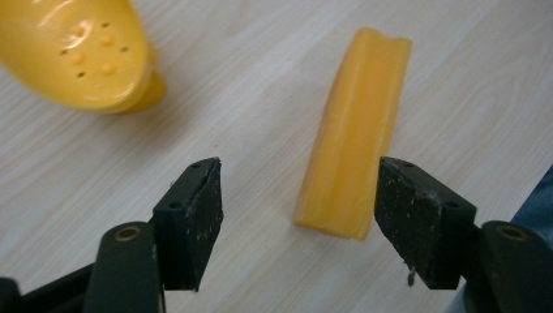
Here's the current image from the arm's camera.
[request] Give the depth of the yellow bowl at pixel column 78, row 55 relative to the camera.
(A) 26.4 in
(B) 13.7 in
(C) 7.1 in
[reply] C
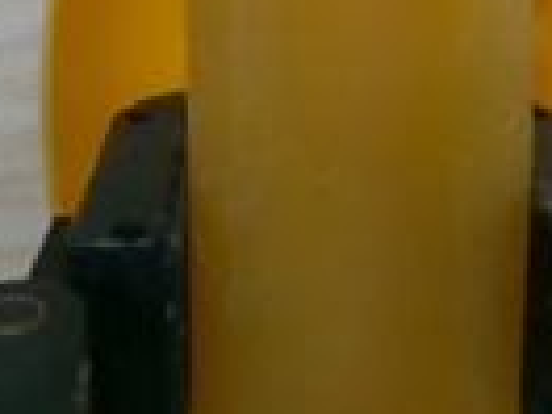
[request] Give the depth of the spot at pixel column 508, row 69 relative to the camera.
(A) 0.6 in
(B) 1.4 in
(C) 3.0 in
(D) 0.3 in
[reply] C
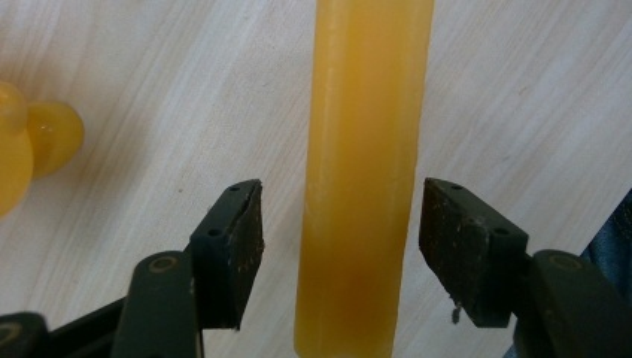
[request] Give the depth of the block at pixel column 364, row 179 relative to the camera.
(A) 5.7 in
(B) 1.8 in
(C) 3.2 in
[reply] C
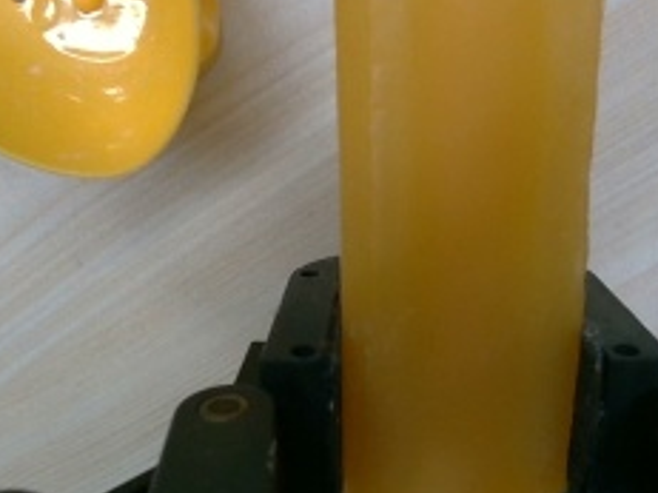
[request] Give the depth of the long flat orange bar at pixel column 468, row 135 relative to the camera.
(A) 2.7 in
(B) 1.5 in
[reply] A
